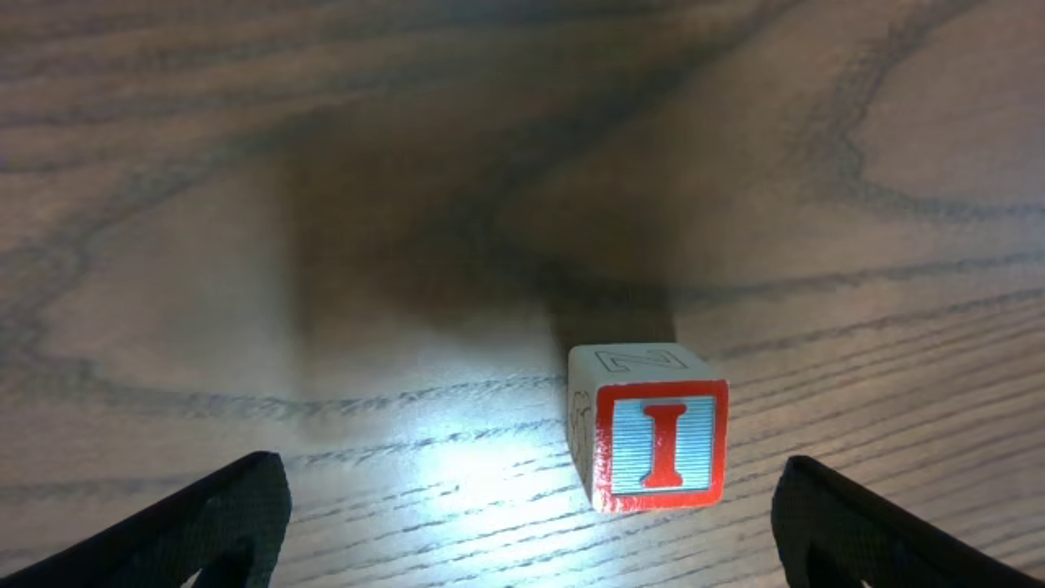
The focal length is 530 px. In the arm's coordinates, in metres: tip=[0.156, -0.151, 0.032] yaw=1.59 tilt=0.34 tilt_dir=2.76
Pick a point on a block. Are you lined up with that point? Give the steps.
Block: pixel (647, 399)
Going straight down, the gripper lands at: (500, 400)
Gap right in the picture ~ 0.027 m
Gap up in the picture ~ 0.010 m
Picture right, in the arm's axes = (cos(yaw), sin(yaw)) = (cos(1.59), sin(1.59)) = (-0.019, 1.000)
Picture up, in the arm's axes = (-sin(yaw), cos(yaw)) = (-1.000, -0.019)
Move = gap right * picture right + gap up * picture up = 0.027 * (-0.019, 1.000) + 0.010 * (-1.000, -0.019) = (-0.011, 0.027) m
Goal = tip + move = (0.156, -0.151) + (-0.011, 0.027) = (0.145, -0.124) m
Distance to move = sqrt((-0.011)**2 + 0.027**2) = 0.029 m
Lined up (within 0.02 m)? 0.029 >= 0.02, so no
